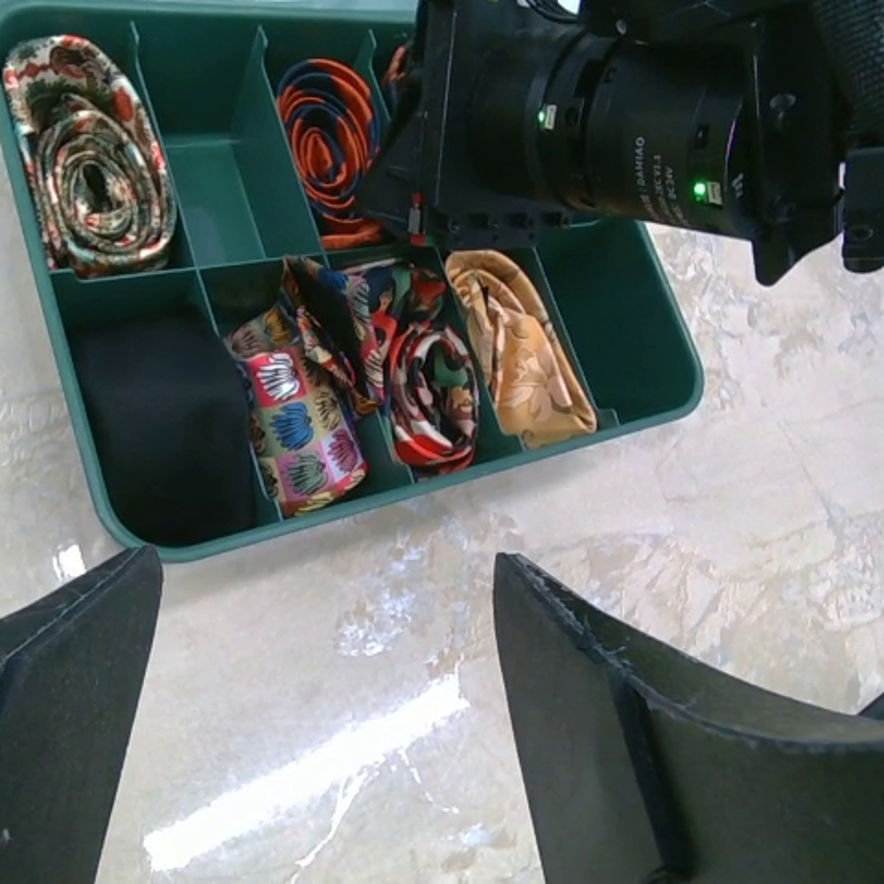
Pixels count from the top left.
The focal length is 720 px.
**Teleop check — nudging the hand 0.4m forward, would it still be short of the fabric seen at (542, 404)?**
No

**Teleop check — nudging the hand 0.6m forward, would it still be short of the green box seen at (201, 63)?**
No

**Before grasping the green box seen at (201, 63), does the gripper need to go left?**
Yes

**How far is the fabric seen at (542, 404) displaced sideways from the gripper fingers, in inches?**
Right by 3.8in

